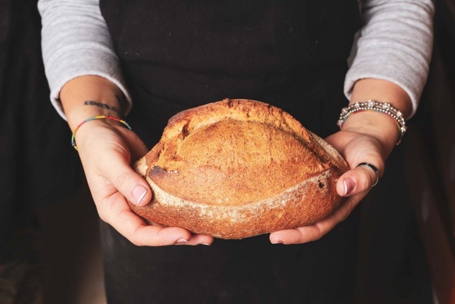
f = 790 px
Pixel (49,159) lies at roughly 102.6 centimeters from the camera.
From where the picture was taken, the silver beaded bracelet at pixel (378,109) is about 78.1 centimeters away.
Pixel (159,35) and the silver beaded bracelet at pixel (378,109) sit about 22.8 centimeters from each other.
